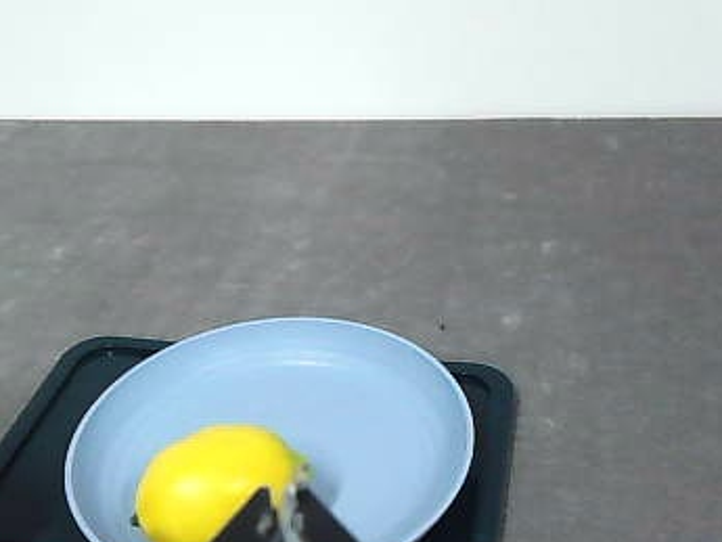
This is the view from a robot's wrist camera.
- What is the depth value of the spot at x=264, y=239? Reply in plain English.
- From the viewpoint of this photo, the spot at x=264, y=239 is 26.5 inches away.
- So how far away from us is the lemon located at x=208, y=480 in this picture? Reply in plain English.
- The distance from the camera to the lemon located at x=208, y=480 is 15.5 inches.
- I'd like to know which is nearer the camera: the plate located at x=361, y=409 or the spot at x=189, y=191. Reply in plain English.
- In the comparison between the plate located at x=361, y=409 and the spot at x=189, y=191, the closer to the camera is the plate located at x=361, y=409.
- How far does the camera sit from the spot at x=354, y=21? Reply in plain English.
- In this image, the depth of the spot at x=354, y=21 is roughly 30.8 inches.
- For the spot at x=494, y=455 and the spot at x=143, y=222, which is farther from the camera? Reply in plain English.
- Between the spot at x=494, y=455 and the spot at x=143, y=222, the greater distance from the camera belongs to the spot at x=143, y=222.
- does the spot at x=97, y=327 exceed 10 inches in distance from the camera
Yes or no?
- yes
